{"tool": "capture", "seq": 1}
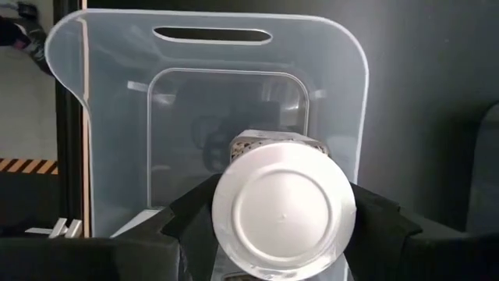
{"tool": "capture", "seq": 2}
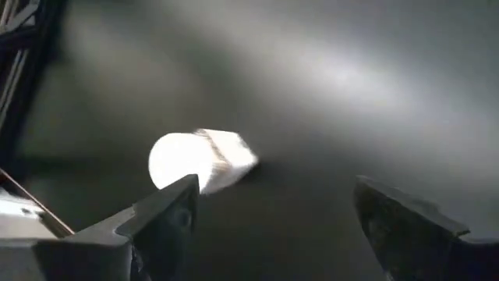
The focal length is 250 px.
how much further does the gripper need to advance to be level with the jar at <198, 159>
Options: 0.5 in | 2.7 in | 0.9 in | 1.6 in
2.7 in
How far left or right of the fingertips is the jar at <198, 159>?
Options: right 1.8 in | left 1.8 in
left 1.8 in
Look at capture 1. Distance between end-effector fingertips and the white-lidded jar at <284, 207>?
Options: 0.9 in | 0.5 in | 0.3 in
0.9 in
